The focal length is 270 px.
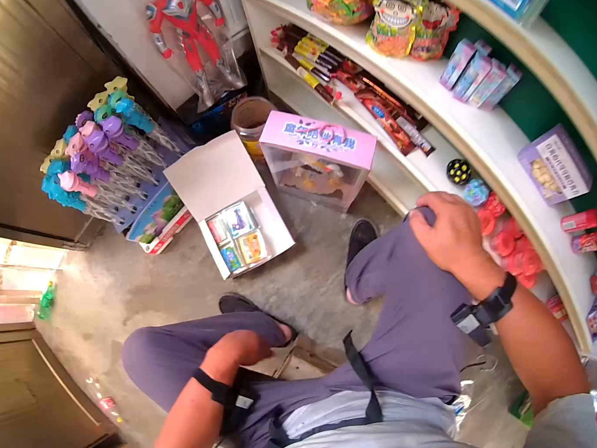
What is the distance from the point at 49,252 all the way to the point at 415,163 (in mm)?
1675

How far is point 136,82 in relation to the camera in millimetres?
612

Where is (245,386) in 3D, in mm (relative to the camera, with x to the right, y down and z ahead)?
(-92, 289, 405)

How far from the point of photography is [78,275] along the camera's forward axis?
91.4 centimetres

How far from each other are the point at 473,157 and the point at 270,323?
0.652 meters

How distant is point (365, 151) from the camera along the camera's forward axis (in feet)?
1.832

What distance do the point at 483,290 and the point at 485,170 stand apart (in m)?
0.204

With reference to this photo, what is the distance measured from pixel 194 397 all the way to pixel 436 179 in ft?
2.155

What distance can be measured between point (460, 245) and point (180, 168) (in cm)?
73.9

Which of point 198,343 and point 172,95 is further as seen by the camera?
point 172,95

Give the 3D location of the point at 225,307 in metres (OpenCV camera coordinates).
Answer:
(-0.236, 0.273, 0.825)

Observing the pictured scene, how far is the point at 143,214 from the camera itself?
2.454 ft

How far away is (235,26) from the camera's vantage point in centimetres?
62.3

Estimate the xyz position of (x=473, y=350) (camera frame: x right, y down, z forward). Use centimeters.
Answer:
(67.2, 48.4, 78.2)

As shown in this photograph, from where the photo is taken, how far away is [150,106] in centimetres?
72.2

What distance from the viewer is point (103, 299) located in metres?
0.888

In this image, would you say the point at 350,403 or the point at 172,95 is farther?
the point at 172,95

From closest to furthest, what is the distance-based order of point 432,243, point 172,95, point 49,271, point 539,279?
point 432,243 < point 539,279 < point 172,95 < point 49,271

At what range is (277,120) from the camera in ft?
1.893

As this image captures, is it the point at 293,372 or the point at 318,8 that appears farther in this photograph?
the point at 293,372

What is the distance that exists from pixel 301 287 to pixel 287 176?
1.174ft

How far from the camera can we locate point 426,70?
1.261 feet

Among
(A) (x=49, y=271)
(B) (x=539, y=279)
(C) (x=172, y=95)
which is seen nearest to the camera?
(B) (x=539, y=279)
